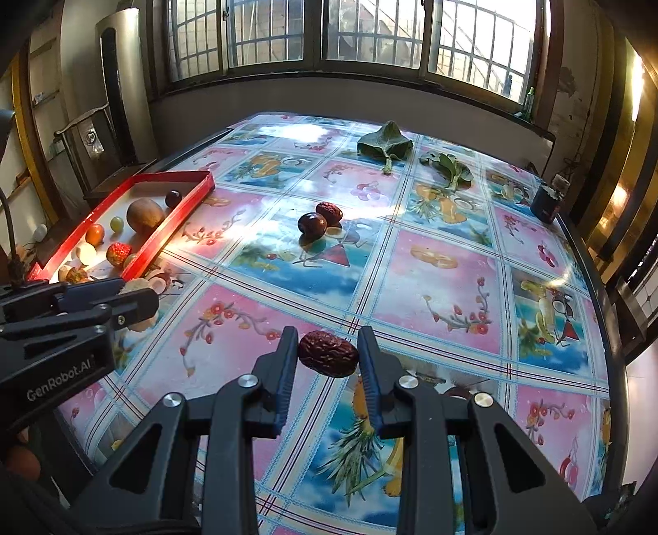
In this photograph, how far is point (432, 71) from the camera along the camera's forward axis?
2.957ft

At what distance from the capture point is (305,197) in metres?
0.312

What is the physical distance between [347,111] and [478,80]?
787mm

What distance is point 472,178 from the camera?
0.383 m

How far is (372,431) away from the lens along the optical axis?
13.6cm

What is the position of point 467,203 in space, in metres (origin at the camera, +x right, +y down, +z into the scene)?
(0.212, -0.102, 0.328)

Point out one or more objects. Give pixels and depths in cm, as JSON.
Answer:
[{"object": "wrinkled red date", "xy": [327, 353], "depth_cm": 10.9}]

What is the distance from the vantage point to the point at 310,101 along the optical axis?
1.115 meters

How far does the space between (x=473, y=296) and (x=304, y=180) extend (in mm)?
264

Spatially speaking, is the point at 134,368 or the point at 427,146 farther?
the point at 427,146

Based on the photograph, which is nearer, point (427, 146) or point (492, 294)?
point (492, 294)

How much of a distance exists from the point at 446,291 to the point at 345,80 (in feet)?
4.054

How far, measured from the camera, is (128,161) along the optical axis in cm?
126.1

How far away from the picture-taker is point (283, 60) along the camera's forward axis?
3.767 feet

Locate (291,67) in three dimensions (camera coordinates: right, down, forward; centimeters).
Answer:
(-19.7, -117.0, 109.5)

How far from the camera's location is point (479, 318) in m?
0.195

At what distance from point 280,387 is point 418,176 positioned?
392 mm

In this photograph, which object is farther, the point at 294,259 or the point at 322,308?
the point at 294,259
